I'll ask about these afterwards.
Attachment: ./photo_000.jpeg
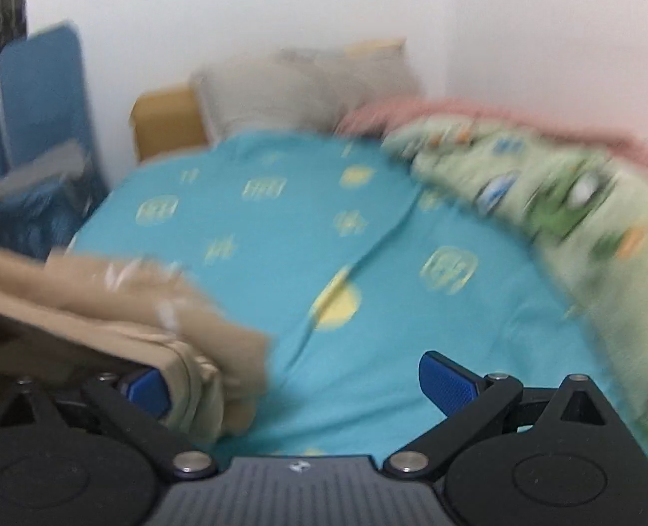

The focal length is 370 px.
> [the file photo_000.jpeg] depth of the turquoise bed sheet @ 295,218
22.3in
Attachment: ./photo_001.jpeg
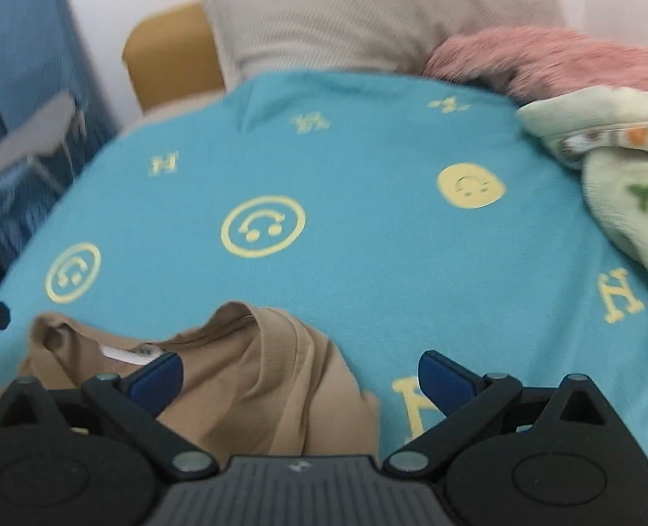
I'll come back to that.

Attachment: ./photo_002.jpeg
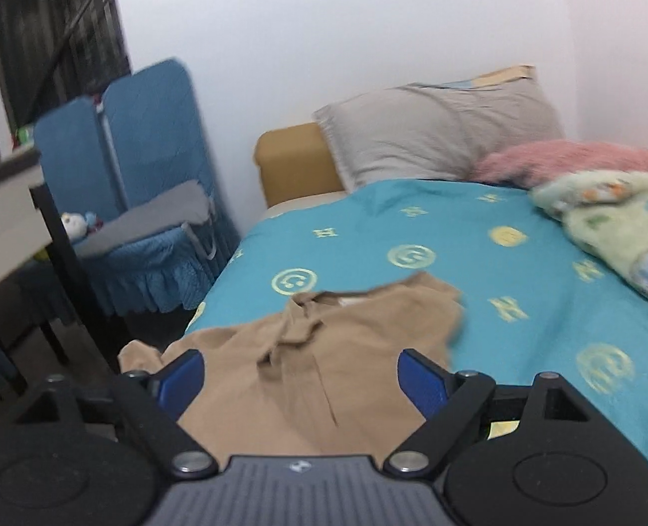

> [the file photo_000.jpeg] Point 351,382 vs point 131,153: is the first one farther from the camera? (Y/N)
N
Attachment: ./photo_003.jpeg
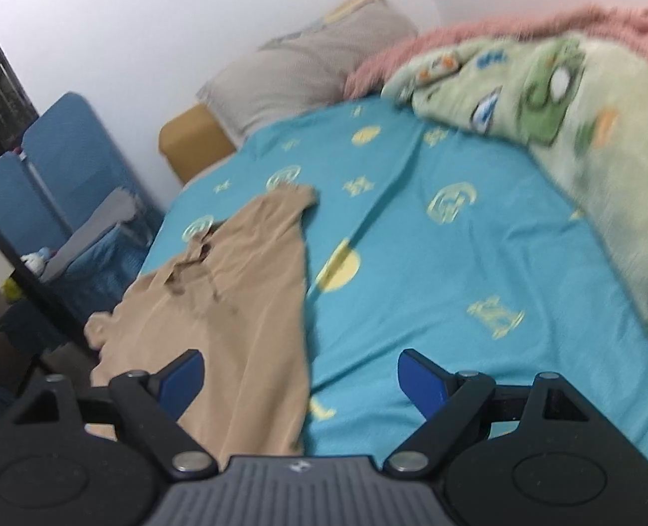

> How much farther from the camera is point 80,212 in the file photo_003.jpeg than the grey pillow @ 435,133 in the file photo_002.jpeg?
14.3in
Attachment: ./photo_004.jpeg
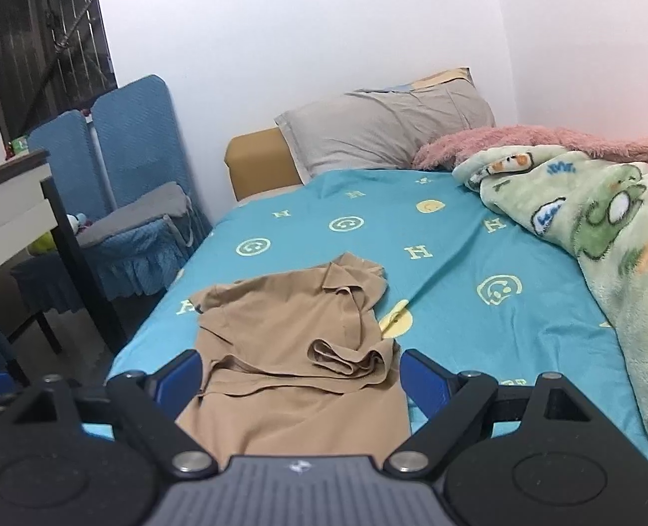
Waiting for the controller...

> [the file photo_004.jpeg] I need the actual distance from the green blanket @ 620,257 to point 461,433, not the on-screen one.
17.4in
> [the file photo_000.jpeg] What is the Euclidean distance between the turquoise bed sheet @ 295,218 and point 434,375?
18.3in
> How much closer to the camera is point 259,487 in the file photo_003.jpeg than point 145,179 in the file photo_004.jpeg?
50.3in
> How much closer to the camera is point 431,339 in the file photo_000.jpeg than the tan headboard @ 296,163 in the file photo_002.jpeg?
26.8in
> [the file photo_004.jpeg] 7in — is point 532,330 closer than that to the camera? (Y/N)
N
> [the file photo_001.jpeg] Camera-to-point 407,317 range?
9.3in
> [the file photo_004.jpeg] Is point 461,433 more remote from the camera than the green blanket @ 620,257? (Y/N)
N
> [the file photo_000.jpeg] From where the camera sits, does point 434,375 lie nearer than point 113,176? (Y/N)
Y
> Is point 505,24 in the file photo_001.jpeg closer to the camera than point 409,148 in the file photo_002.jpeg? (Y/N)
Y
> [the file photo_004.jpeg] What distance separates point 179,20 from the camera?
43.6in
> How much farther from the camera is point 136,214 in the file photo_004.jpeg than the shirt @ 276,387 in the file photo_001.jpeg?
39.5in
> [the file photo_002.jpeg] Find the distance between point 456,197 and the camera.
31.8in
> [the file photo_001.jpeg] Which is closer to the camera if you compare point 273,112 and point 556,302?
point 556,302
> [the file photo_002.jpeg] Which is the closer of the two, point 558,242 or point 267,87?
point 558,242
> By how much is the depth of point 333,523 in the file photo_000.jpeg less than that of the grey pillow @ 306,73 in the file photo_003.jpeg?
36.5in
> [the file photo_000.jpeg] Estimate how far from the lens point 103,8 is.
33.9in
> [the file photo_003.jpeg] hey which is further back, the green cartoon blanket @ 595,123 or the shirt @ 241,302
the shirt
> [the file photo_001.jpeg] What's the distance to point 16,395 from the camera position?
2.5in
